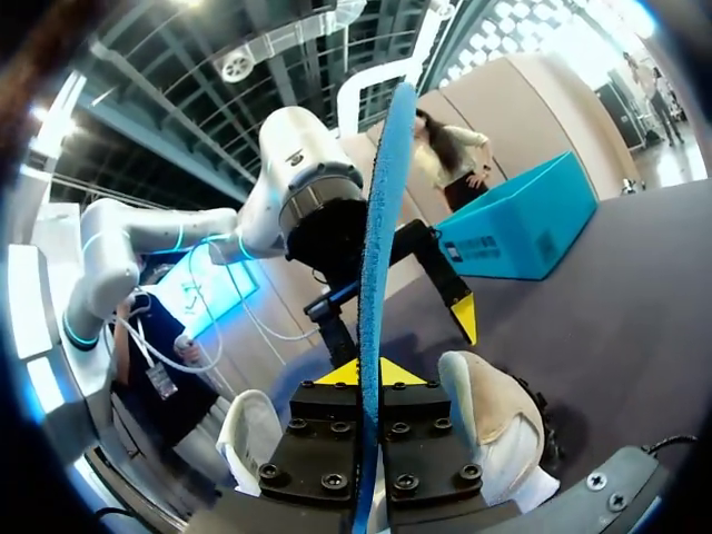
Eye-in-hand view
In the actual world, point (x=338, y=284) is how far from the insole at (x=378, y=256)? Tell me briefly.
About 5.7 inches apart.
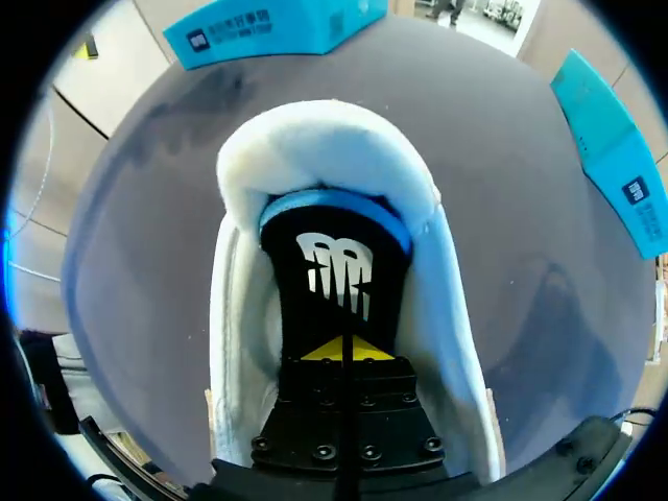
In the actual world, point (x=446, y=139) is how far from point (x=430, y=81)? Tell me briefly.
About 4.0 inches apart.
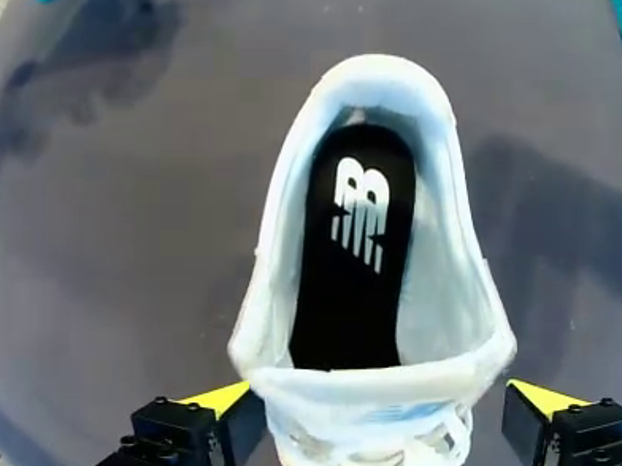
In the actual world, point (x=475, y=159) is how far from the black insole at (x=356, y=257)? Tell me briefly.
About 4.7 inches apart.
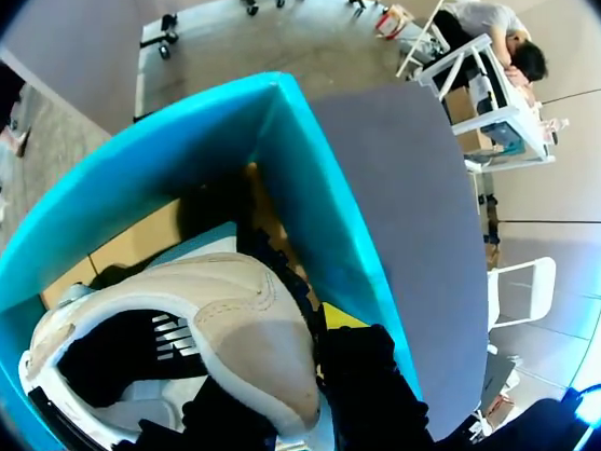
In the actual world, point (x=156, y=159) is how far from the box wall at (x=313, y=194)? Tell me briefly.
About 3.2 inches apart.
